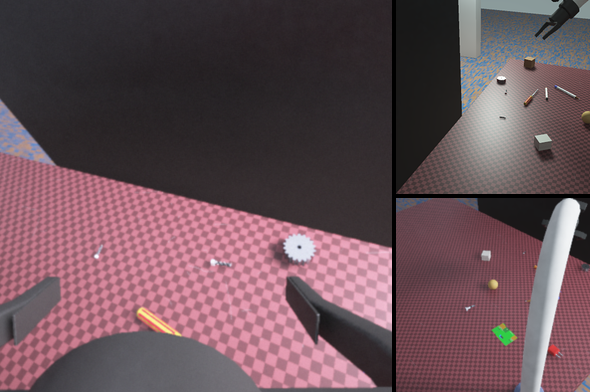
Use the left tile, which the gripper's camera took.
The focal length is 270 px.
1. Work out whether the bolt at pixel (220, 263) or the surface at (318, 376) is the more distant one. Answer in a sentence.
Looking at the bolt at pixel (220, 263) and the surface at (318, 376), the one further back is the bolt at pixel (220, 263).
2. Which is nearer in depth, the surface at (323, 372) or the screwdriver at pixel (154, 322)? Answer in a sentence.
Of the screwdriver at pixel (154, 322) and the surface at (323, 372), the one nearer the lens is the surface at (323, 372).
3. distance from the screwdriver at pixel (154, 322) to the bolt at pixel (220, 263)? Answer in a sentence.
The estimated distance from the bolt at pixel (220, 263) to the screwdriver at pixel (154, 322) is 11.3 centimeters.
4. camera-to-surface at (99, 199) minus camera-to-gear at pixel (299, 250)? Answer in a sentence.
The front-to-back separation from the gear at pixel (299, 250) back to the surface at (99, 199) is 15.4 centimeters.
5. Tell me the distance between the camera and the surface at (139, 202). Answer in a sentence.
The surface at (139, 202) has a depth from the camera of 48.7 centimeters.
